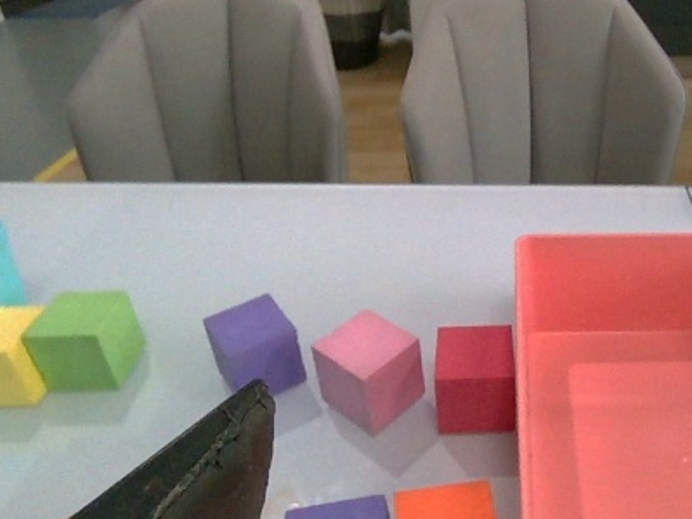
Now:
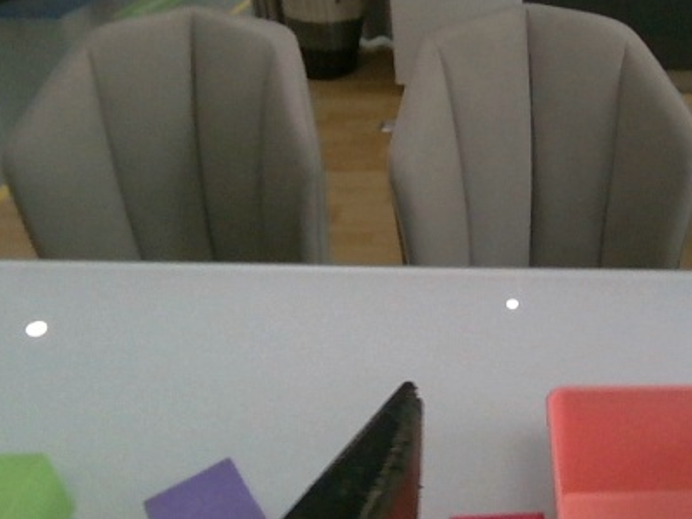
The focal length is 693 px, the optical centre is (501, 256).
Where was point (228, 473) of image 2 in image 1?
[267, 302]
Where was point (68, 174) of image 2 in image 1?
[122, 126]
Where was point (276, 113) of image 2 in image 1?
[302, 68]
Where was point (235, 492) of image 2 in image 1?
[273, 313]
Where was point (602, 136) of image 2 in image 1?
[590, 85]
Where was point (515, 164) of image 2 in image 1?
[513, 110]
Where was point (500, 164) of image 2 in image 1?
[499, 110]
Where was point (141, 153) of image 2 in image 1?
[184, 108]
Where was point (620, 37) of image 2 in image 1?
out of view
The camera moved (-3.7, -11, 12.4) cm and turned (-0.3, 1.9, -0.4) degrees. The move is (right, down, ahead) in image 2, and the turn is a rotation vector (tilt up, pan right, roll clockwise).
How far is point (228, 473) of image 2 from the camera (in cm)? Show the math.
Match in image 1: (267, 302)
Lens distortion: small
With the camera's turn undone = (267, 302) rotated by (0.3, -1.9, 0.4) degrees = (241, 297)
Disparity in y = 297 − 473 = -176 px
Pixels from centre = 297 − 256 = 41 px
Depth = (focal length × move down − pixels from centre × move ahead) ÷ disparity = (693 × (-11) − 41 × 12.4) ÷ (-176) = (-7623 − 508.4) ÷ (-176) = -8131.4 ÷ (-176) = 46.2 cm
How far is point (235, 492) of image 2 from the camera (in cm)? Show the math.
Match in image 1: (273, 313)
Lens distortion: small
With the camera's turn undone = (273, 313) rotated by (0.3, -1.9, 0.4) degrees = (247, 308)
Disparity in y = 308 − 492 = -184 px
Pixels from centre = 308 − 256 = 52 px
Depth = (focal length × move down − pixels from centre × move ahead) ÷ disparity = (693 × (-11) − 52 × 12.4) ÷ (-184) = (-7623 − 644.8) ÷ (-184) = -8267.8 ÷ (-184) = 44.9 cm
